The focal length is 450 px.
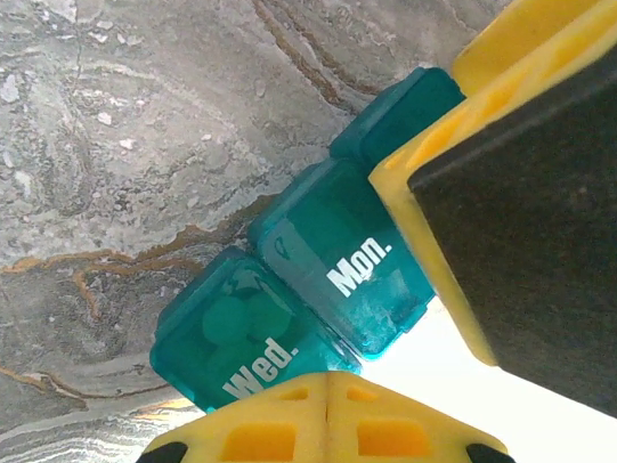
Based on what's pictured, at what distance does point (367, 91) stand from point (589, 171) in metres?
0.085

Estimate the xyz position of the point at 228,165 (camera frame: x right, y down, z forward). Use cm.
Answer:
(-1.9, -1.6, 10.8)

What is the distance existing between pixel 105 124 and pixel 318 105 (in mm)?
50

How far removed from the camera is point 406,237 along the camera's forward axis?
65 mm

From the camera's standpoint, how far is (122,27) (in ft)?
0.321

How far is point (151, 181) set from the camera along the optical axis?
103 mm

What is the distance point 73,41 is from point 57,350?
6.7cm

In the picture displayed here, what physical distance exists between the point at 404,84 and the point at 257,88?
3.5cm

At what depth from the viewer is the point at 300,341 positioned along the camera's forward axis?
0.304 ft

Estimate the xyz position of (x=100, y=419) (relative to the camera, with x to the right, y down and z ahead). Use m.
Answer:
(-0.048, 0.044, 0.104)

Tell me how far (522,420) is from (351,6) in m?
0.137

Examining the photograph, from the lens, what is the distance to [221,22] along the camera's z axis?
0.104 metres

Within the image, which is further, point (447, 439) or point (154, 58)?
point (154, 58)

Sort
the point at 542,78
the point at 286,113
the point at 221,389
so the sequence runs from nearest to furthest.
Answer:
the point at 542,78 < the point at 221,389 < the point at 286,113

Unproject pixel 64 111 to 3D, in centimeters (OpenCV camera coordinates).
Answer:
(-5.2, -2.6, 9.6)

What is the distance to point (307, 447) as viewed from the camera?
0.062 metres

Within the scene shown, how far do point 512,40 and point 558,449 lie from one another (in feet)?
0.440

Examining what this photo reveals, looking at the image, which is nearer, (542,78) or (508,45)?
(542,78)

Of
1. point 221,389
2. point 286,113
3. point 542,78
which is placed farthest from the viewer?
point 286,113

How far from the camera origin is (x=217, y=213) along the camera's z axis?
108mm

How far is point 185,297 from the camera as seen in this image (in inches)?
3.67

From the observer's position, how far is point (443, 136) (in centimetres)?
7.0
